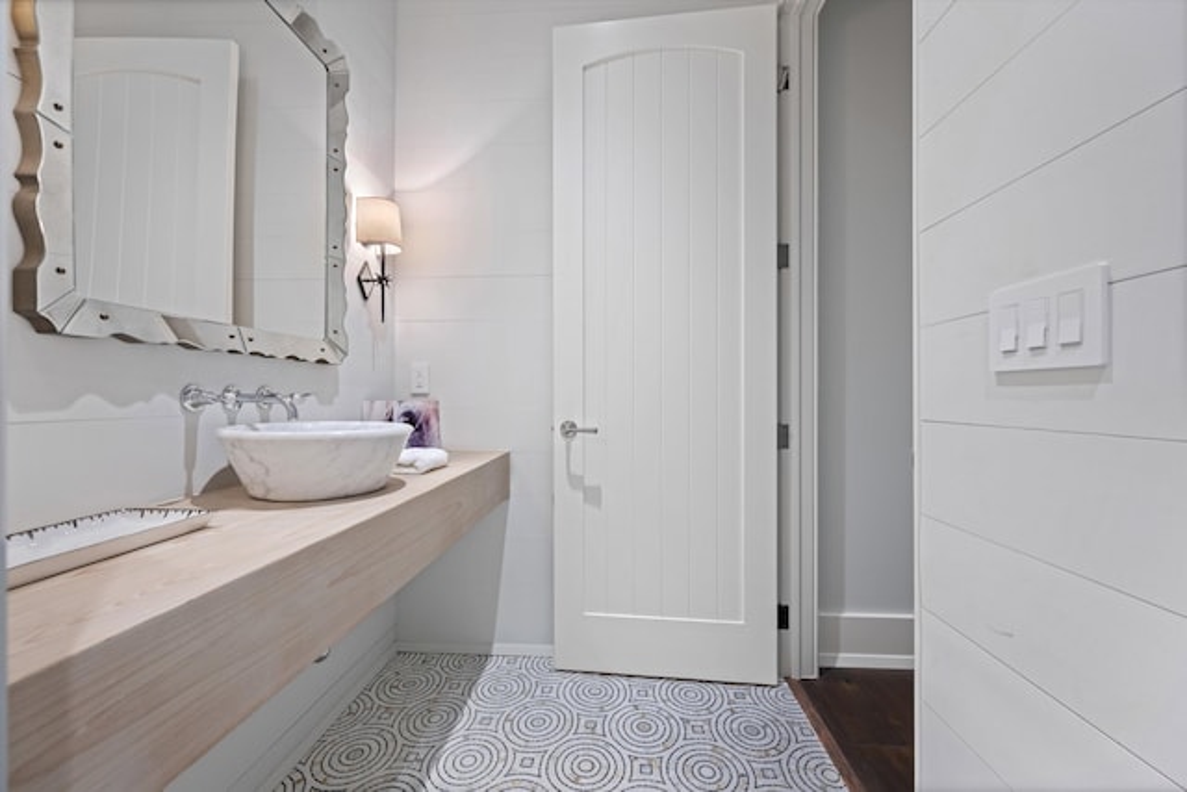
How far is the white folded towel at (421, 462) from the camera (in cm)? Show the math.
Endpoints: (397, 460), (448, 460)
Actual span ≈ 14.9 cm
Span in the image = 448 - 397 = 51 px
Focal length ≈ 560 px
Depth = focal length · actual span / span in the image = 560 · 14.9 / 51 = 163.6 cm
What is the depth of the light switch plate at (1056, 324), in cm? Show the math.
Endpoints: (988, 317), (1109, 317)
Actual span ≈ 13.9 cm
Span in the image = 1109 - 988 = 121 px
Depth = focal length · actual span / span in the image = 560 · 13.9 / 121 = 64.3 cm
